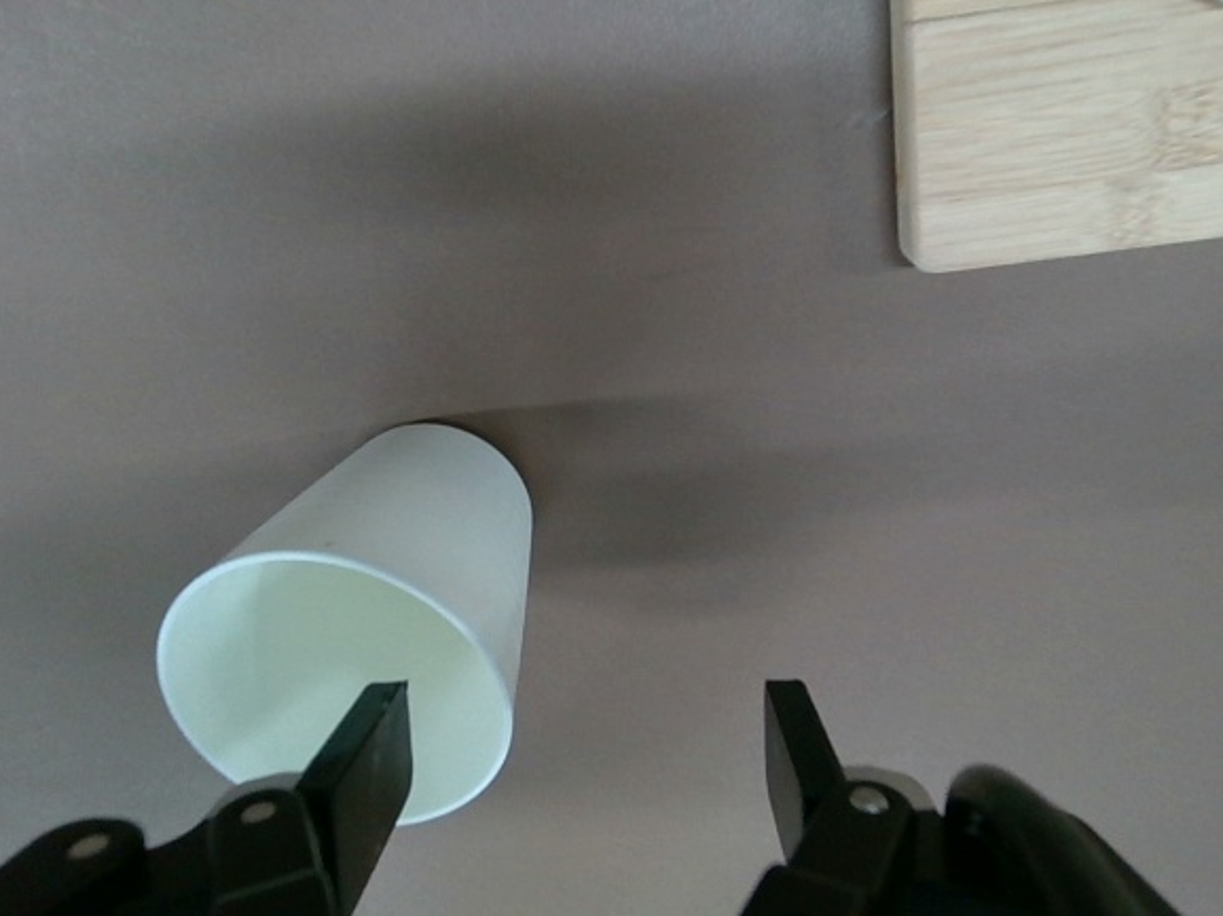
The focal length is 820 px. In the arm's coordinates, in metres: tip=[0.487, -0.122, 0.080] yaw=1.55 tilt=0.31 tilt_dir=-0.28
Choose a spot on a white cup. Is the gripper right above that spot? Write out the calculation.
White cup: pixel (390, 576)
Spot straight below the gripper: (621, 498)
Gap right in the picture ~ -0.038 m
Gap up in the picture ~ 0.027 m, after correcting for the viewing angle (in raw pixels, the point is below the landing spot)
Picture right, in the arm's axes = (cos(yaw), sin(yaw)) = (cos(1.55), sin(1.55)) = (0.021, 1.000)
Picture up, in the arm's axes = (-sin(yaw), cos(yaw)) = (-1.000, 0.021)
Move = gap right * picture right + gap up * picture up = -0.038 * (0.021, 1.000) + 0.027 * (-1.000, 0.021) = (-0.028, -0.037) m
Target = tip + move = (0.487, -0.122) + (-0.028, -0.037) = (0.459, -0.159) m
Length of the move = sqrt((-0.028)**2 + (-0.037)**2) = 0.046 m
Lined up (within 0.02 m)? 0.046 >= 0.02, so no
